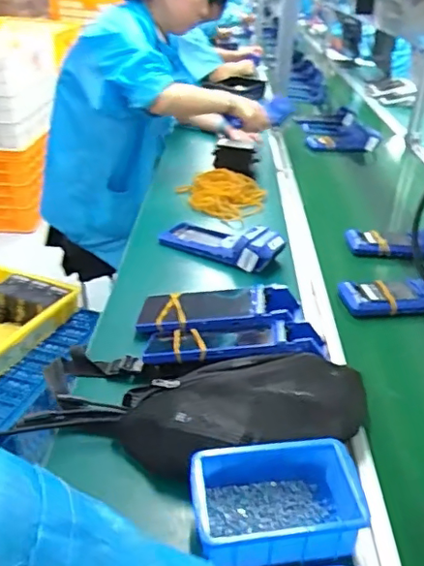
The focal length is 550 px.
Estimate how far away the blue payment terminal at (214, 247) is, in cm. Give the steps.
Endpoints: (158, 240), (284, 247)
True span ≈ 22.1 cm
Span in pixels = √((284 - 158)² + (247 - 240)²) = 126 px
Distance = focal length · true span / span in pixels = 550 · 22.1 / 126 = 96.5 cm
